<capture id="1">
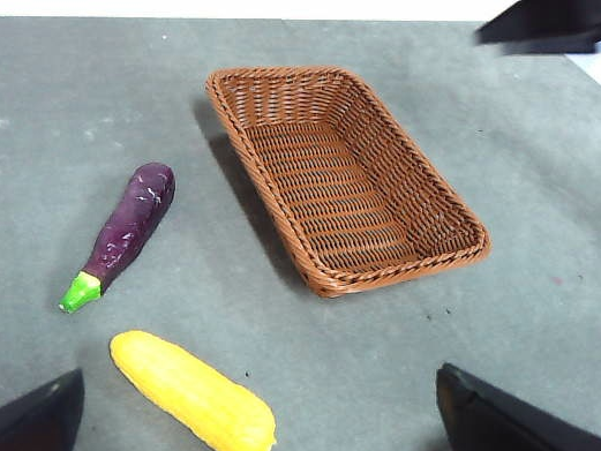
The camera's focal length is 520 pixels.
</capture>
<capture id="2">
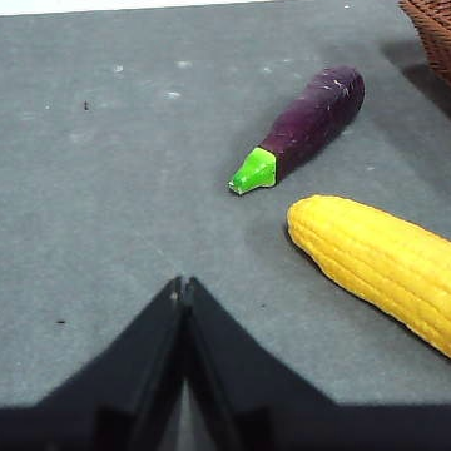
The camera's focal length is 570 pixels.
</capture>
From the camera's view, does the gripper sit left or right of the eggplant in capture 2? left
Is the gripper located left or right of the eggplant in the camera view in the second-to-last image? right
